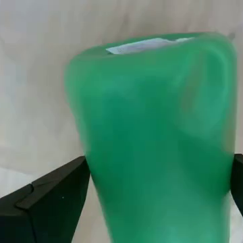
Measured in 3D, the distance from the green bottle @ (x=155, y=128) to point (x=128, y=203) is 4 cm.
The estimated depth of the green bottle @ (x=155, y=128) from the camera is 9 cm.
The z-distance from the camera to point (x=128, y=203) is 10 cm.
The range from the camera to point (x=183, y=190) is 10 cm.
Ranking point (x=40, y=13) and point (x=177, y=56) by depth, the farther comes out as point (x=40, y=13).
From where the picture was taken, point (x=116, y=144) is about 9 cm away.
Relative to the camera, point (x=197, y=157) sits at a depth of 9 cm.
